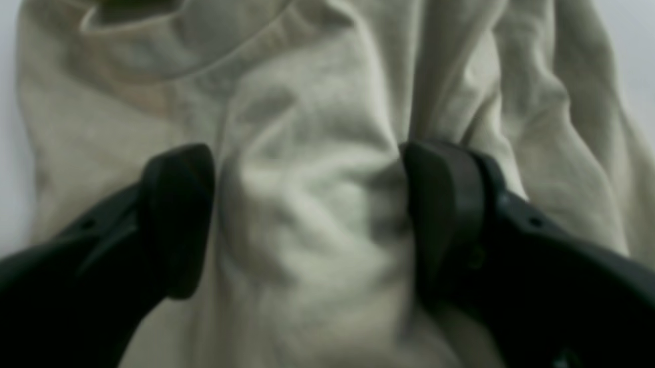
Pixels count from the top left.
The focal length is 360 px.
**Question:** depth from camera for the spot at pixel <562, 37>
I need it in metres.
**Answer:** It's 0.108 metres away.

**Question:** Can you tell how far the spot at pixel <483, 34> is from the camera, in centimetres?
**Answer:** Maybe 10.6 centimetres.

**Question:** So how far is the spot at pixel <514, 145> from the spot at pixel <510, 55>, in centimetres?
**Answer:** Close to 2.7 centimetres.

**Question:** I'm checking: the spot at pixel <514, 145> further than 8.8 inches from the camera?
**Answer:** no

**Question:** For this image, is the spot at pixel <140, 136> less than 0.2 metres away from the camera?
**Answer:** yes

